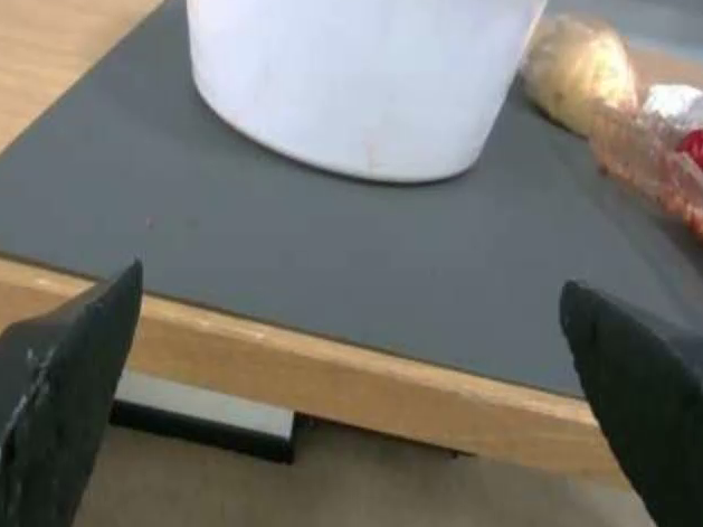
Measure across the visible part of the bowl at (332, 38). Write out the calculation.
True size ≈ 18.5 cm
Opposite edges: (189, 38), (529, 38)
Size in the image = 529 - 189 = 340 px
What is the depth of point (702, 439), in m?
0.09
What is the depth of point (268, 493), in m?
1.15
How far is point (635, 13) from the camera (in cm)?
278.8
